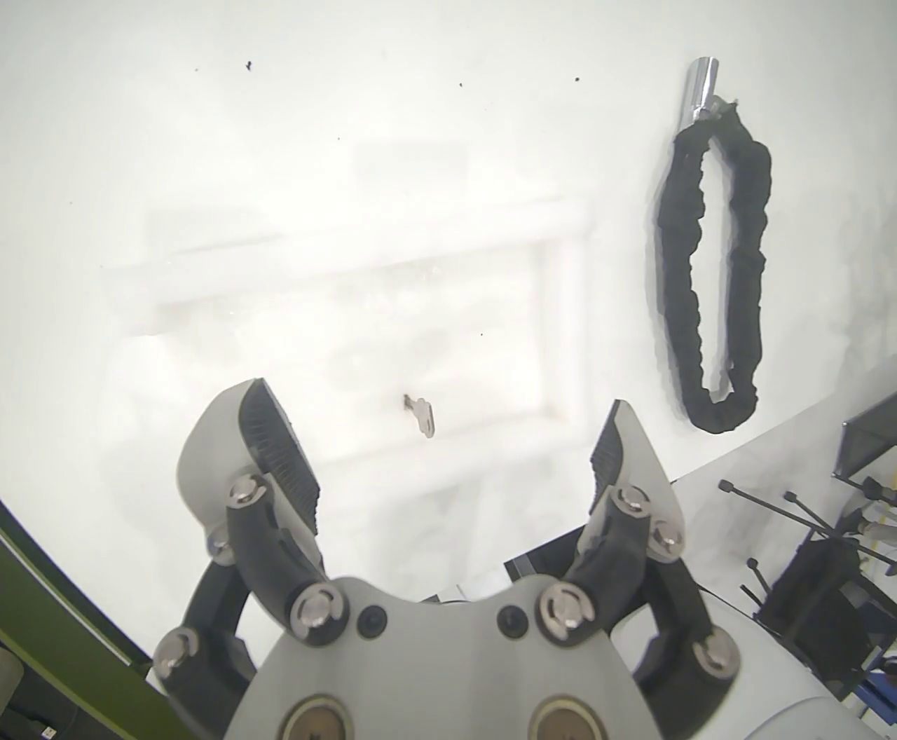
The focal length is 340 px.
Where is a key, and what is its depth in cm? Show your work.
Location: (420, 413)
Edges: (409, 395), (434, 430)
Size in the image = sqrt((434 - 409)**2 + (430 - 395)**2) = 43 px
Physical size ~ 3.0 cm
Depth = focal length * physical size / size in the image = 340 * 3.0 / 43 = 23.7 cm
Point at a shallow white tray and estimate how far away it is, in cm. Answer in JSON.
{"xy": [564, 279], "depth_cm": 19.9}
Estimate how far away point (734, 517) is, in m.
1.56
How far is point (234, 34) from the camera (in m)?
0.16
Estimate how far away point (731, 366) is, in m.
0.29
